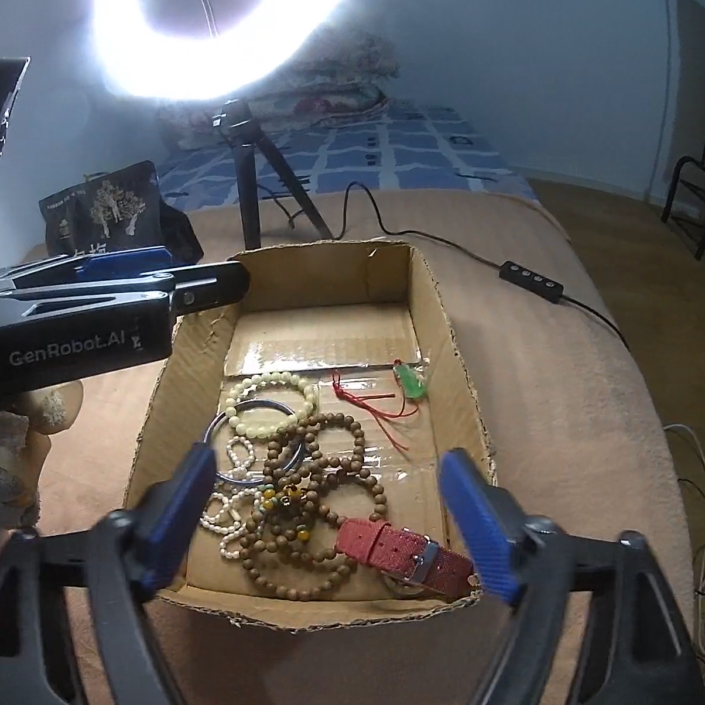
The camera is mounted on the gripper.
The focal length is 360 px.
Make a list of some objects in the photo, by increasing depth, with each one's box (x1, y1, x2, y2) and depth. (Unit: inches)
red leather watch strap: [336, 518, 474, 597], 4.8 in
brown wooden bead bracelet: [240, 413, 387, 601], 7.2 in
white pearl bracelet: [200, 489, 260, 559], 7.8 in
white pearl bracelet: [225, 436, 256, 480], 8.4 in
green jade pendant: [393, 362, 427, 401], 9.7 in
white pearl bracelet: [224, 371, 318, 440], 10.1 in
black tripod: [214, 100, 333, 250], 11.6 in
black inline cable controller: [499, 261, 564, 304], 11.7 in
cardboard box: [126, 241, 494, 629], 12.6 in
black plastic bag: [39, 161, 203, 264], 13.9 in

